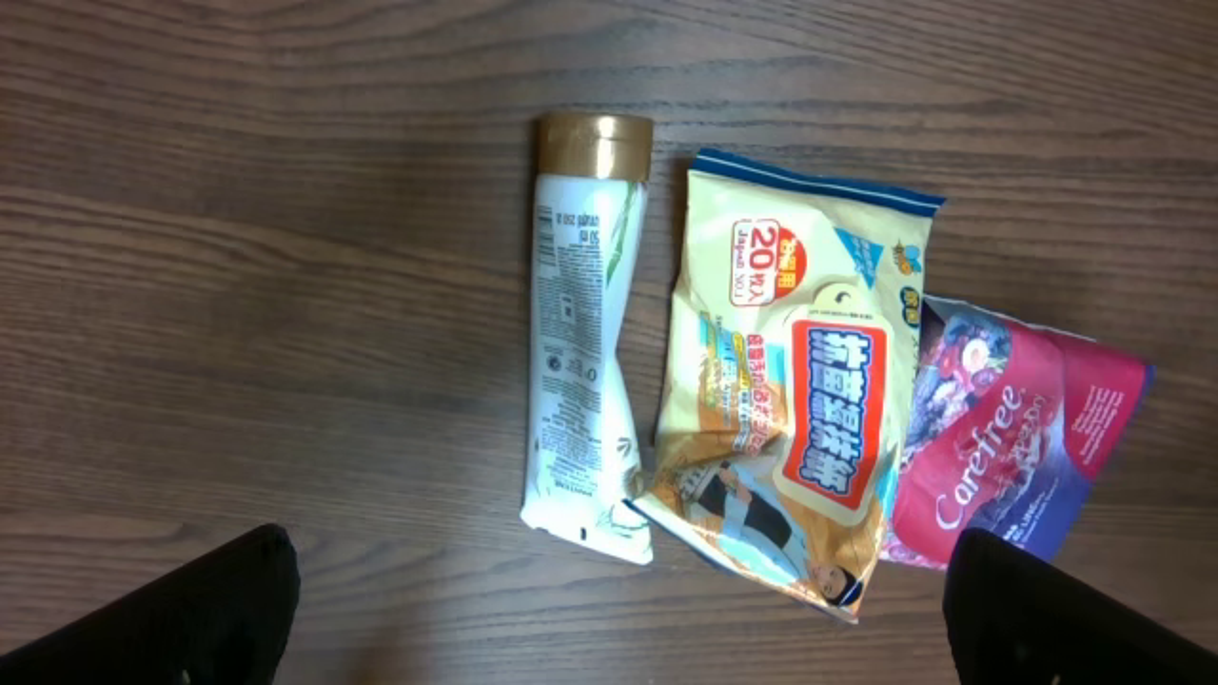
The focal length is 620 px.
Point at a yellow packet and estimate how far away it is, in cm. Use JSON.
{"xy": [796, 295], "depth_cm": 27.7}
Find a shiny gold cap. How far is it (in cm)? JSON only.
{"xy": [594, 145], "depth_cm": 24.5}
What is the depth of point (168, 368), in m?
0.30
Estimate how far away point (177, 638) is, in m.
0.07
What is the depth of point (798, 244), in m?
0.27
